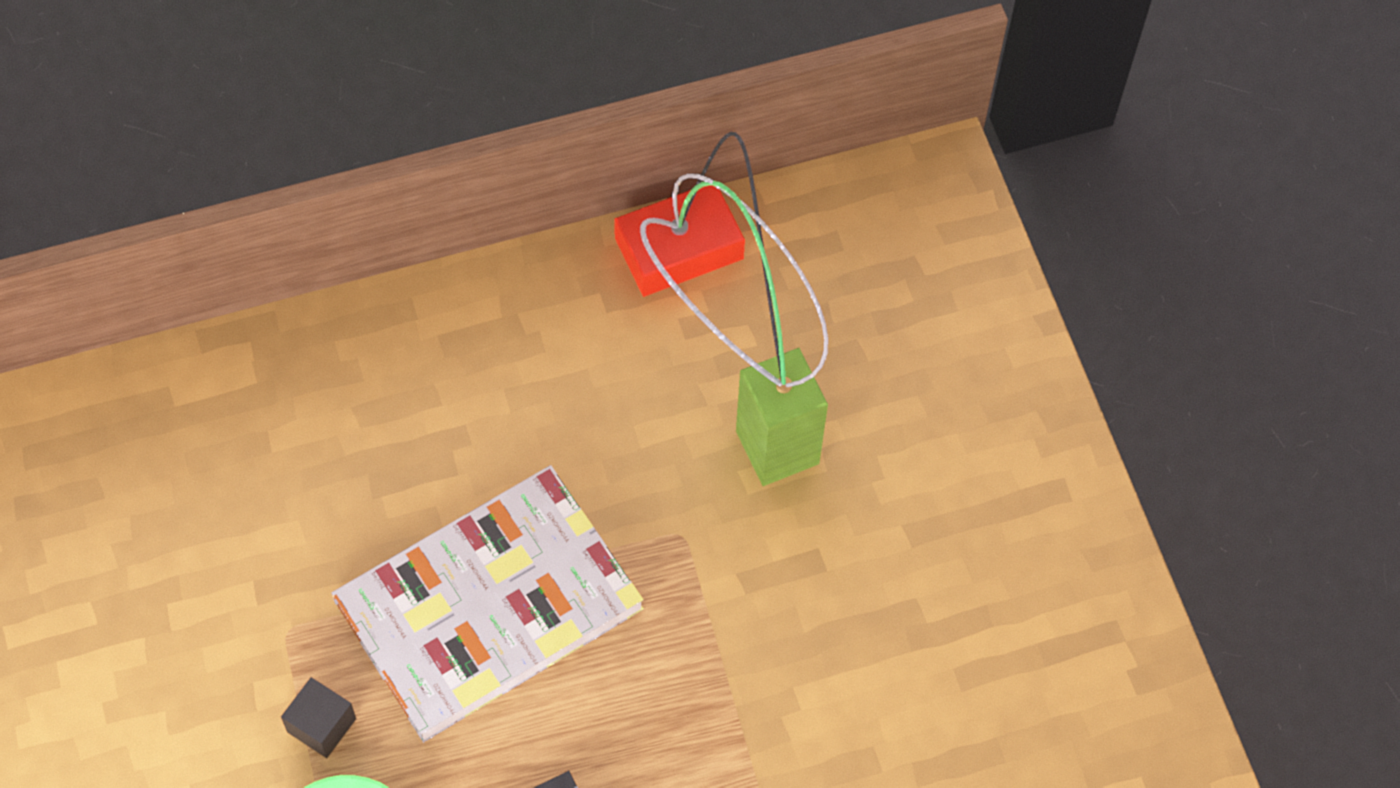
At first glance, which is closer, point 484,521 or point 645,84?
point 484,521

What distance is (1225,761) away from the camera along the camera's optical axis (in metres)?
2.348

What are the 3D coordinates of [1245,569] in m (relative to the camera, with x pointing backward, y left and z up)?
(-3.400, -0.734, -0.236)

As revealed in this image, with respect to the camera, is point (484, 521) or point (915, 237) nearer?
point (484, 521)

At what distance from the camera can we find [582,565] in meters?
2.394

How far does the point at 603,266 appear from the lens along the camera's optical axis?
2.564 m

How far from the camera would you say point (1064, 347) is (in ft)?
8.309

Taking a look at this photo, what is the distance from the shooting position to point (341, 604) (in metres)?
2.373

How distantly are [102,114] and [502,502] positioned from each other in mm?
1520

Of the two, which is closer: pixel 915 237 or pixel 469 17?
pixel 915 237

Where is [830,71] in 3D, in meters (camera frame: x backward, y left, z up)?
(-2.477, -0.128, 0.316)

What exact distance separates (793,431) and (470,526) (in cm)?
32.2

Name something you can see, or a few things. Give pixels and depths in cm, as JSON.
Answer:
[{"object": "book", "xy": [487, 602], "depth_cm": 237.6}]

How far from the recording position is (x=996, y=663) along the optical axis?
93.93 inches

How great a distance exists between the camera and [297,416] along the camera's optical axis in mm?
2485

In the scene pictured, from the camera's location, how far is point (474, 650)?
92.73 inches

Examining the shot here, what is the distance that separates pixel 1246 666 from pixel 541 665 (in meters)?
1.311

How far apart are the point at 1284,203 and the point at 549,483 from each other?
1610 mm
